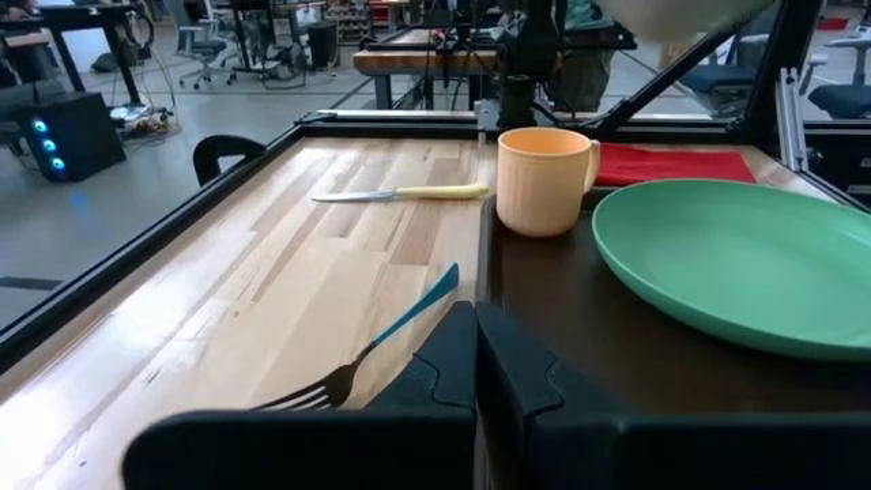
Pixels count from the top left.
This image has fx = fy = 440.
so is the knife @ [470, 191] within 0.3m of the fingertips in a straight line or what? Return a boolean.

False

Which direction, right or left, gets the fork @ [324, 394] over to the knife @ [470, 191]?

right

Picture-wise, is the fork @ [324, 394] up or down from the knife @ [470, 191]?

down

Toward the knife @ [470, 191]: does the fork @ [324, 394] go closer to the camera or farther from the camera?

farther

